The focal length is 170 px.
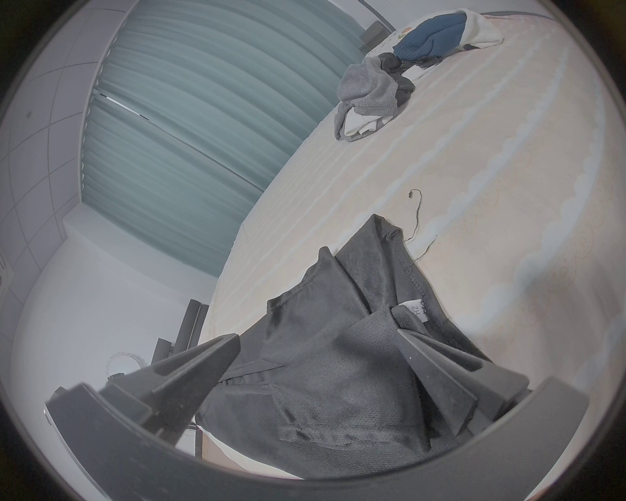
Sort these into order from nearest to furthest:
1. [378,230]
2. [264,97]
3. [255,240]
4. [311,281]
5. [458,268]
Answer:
1. [458,268]
2. [378,230]
3. [311,281]
4. [255,240]
5. [264,97]

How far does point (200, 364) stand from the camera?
5.3cm

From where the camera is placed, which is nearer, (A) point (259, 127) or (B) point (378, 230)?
(B) point (378, 230)

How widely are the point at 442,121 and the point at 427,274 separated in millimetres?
213

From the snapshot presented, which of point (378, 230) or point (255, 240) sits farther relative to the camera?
point (255, 240)

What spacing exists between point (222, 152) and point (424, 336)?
1.695 meters

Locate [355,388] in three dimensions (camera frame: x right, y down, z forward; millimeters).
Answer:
(30, 97, 97)

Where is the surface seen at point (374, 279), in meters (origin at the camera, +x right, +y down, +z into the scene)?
(0.054, 0.024, 0.142)

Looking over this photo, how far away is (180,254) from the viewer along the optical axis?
2009 millimetres

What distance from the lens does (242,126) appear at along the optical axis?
3.636 ft

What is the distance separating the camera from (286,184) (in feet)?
2.425

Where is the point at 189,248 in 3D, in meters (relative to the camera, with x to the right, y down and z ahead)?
(-1.659, -0.038, 1.962)

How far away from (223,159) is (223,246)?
111.5 cm

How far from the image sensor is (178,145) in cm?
110.4

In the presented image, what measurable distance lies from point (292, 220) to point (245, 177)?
1308mm

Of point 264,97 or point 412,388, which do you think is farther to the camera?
point 264,97

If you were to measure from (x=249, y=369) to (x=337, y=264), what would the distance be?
0.713 ft

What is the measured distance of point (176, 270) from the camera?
1995 millimetres

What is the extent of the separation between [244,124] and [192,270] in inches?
82.56

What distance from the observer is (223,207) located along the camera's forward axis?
63.89 inches

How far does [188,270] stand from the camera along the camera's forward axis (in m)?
2.132

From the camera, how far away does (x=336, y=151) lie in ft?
1.337

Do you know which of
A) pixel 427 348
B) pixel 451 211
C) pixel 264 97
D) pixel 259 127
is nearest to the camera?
pixel 427 348
